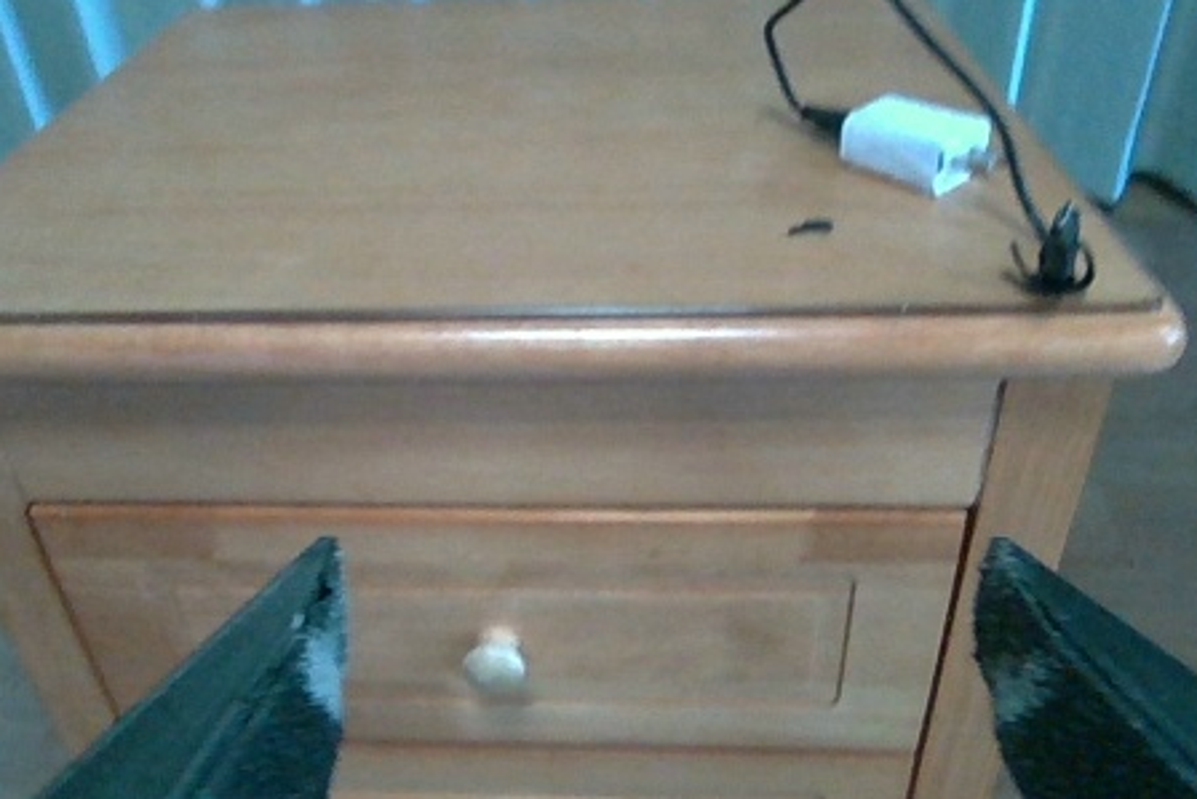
- the top drawer at (717,439) overall length (mm): 370
